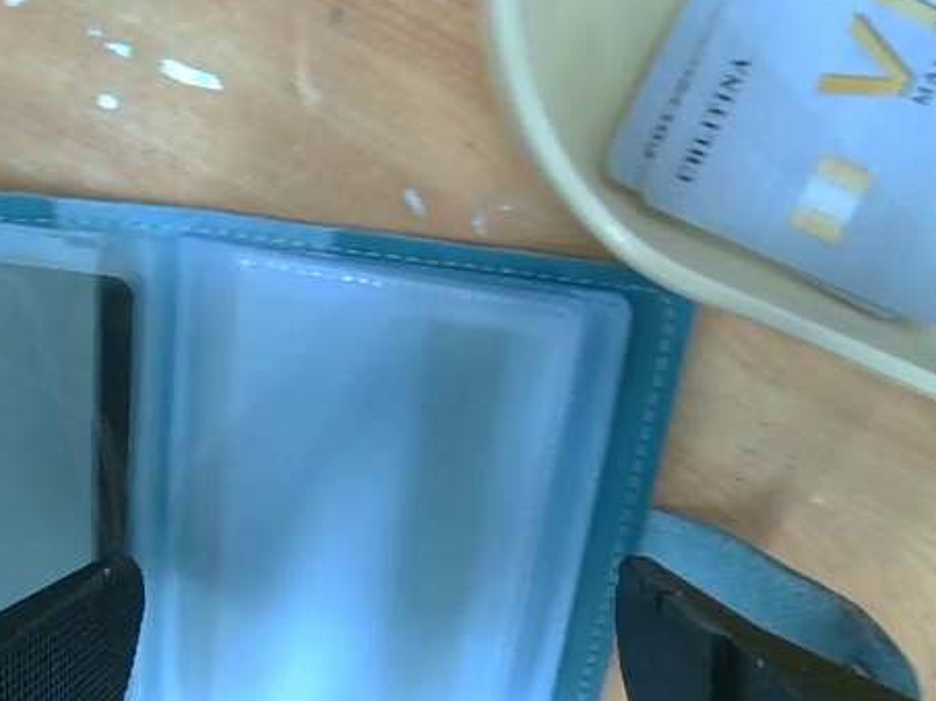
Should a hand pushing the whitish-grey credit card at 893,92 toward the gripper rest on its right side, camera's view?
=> yes
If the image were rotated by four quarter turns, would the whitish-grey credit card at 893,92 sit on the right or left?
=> right
